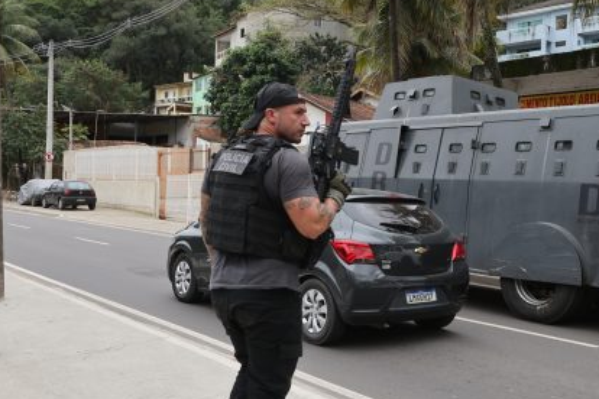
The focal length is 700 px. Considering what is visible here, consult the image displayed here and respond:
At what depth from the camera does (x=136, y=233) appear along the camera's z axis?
66.1 feet

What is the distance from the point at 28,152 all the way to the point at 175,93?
27498 mm

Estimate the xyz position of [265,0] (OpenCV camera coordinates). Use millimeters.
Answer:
(-2138, -12811, 45739)

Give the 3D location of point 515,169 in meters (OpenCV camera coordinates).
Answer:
(2.66, -0.37, 8.44)

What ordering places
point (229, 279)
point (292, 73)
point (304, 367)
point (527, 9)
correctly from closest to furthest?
point (229, 279)
point (304, 367)
point (292, 73)
point (527, 9)

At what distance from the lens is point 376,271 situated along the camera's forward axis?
651 cm

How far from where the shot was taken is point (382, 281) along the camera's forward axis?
6.50 m

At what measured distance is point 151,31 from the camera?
66.5m

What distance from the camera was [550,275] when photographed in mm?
7761

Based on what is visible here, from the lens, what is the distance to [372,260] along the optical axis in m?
6.52

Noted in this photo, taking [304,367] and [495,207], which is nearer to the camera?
[304,367]

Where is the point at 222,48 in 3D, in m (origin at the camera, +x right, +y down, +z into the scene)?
(-7.04, -13.91, 65.64)

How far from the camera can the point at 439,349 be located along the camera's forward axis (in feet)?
21.8

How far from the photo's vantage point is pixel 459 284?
22.9ft

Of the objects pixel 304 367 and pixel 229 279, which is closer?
pixel 229 279

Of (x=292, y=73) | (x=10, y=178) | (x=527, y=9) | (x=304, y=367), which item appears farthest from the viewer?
(x=527, y=9)

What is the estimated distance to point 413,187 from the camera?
9768 millimetres

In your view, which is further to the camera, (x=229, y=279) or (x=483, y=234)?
(x=483, y=234)

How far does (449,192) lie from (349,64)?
6.13 m

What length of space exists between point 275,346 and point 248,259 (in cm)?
39

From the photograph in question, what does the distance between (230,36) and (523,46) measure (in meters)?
26.8

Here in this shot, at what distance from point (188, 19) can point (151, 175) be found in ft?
134

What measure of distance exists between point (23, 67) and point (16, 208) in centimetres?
1271
